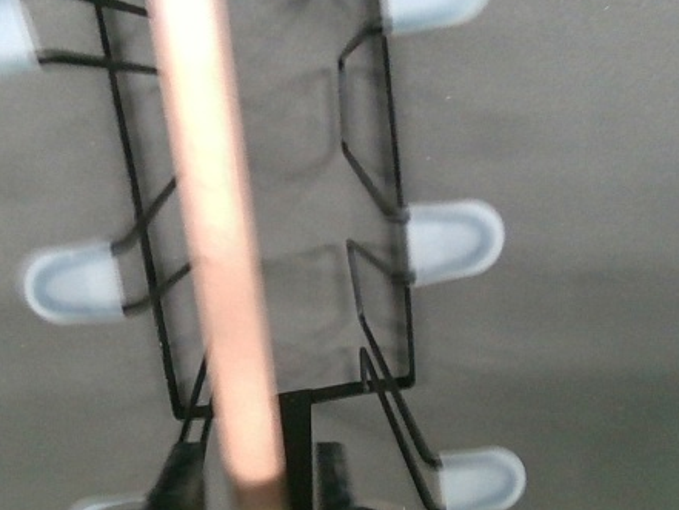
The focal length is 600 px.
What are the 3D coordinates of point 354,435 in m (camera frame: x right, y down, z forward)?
(0.009, 0.103, 0.337)

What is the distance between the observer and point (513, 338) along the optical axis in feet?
1.085

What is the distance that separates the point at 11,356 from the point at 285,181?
17.9cm

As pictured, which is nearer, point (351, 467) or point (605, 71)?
point (605, 71)

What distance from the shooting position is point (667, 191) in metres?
0.318

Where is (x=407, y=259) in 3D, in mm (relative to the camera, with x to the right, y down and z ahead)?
(35, 3, 316)

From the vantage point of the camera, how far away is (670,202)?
1.048ft

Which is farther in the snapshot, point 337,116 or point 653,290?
point 653,290

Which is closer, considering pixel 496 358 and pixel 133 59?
pixel 133 59

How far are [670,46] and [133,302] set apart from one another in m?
0.298

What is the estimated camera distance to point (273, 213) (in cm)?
30.6

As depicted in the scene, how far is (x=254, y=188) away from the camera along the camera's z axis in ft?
0.991

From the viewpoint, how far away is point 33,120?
0.287 m

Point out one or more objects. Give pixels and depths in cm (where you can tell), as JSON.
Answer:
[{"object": "pale-tipped prongs", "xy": [447, 242]}, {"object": "handle", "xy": [208, 210], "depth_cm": 12.2}]

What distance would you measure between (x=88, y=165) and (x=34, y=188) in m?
0.031

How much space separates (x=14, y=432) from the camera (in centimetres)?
32.3

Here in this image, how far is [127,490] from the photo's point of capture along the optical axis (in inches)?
13.25

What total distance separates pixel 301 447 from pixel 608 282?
0.185 metres
